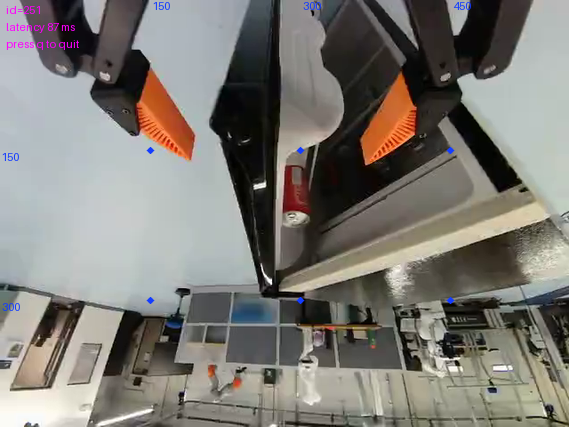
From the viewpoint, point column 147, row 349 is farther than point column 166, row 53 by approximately 19.5 feet.
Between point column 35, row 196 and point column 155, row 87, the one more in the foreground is point column 155, row 87.
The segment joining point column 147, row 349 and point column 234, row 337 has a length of 17.3 feet.
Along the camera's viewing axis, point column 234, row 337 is 11.7 feet out.
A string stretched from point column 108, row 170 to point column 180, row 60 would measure 3.3 feet.
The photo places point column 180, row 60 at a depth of 2.6 feet.
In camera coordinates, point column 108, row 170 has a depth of 4.5 feet.
